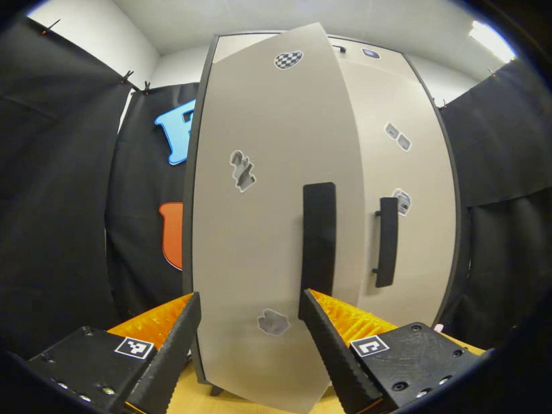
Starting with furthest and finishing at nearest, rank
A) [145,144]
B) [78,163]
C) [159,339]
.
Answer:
[145,144] > [78,163] > [159,339]

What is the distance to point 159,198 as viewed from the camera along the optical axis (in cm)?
89.7

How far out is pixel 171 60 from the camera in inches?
72.27

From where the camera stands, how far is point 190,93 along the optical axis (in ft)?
3.274

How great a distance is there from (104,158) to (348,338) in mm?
1214

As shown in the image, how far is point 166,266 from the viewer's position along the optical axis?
85.4cm

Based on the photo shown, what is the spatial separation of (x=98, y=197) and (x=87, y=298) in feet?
1.860

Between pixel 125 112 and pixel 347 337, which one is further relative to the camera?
pixel 125 112

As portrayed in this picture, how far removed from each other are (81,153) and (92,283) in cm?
69.9

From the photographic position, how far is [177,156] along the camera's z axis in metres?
0.942

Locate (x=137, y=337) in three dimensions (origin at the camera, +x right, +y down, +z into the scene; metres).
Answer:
(-0.068, 0.078, 0.073)

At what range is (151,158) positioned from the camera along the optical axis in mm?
912

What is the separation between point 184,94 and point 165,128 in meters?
0.280

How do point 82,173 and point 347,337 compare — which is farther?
point 82,173

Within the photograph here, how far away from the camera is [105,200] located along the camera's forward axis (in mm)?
825

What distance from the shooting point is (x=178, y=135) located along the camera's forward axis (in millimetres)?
944

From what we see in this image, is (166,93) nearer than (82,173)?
No

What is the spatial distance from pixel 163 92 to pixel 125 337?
136.8 centimetres

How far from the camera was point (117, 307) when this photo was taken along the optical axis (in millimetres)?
769

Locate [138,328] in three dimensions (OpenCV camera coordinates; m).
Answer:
(-0.073, 0.078, 0.082)

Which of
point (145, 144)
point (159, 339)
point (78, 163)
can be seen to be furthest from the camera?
point (145, 144)

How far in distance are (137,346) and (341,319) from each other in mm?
113

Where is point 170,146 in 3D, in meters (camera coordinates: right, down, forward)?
(-0.526, -0.344, 0.939)
